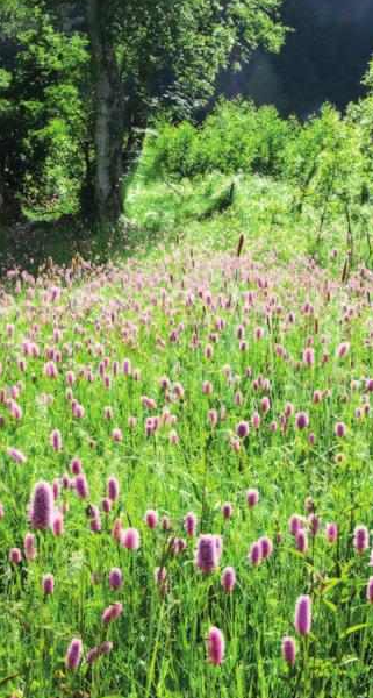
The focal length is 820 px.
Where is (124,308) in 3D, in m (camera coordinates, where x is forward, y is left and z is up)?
(7.12, 0.54, 0.35)

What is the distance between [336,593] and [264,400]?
4.69 feet

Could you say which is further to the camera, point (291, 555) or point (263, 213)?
point (263, 213)

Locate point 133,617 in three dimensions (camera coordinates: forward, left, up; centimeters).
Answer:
(258, 17, -84)

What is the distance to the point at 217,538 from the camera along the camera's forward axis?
73.4 inches

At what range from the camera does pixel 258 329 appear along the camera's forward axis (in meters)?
5.05

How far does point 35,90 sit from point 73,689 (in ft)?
97.9

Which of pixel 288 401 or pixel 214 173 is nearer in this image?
pixel 288 401

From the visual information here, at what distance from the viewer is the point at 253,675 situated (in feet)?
7.71

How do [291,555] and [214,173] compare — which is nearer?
[291,555]

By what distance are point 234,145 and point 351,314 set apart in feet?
103

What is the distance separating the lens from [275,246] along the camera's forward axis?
13.1 m

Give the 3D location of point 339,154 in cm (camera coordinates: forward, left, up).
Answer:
(1452, -262, 334)

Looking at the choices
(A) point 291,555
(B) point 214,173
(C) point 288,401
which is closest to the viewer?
(A) point 291,555

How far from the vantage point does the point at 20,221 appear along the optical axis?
18772 millimetres

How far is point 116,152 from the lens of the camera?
18.6 meters

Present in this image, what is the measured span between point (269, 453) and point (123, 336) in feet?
7.58

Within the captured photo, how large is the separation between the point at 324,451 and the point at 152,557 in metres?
1.20

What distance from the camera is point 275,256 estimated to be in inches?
458

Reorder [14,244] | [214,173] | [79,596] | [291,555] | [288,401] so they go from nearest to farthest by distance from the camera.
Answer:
[79,596], [291,555], [288,401], [14,244], [214,173]

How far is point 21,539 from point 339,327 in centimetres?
317

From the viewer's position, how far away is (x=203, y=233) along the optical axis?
16.1 meters

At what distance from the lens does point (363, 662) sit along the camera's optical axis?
7.70 feet
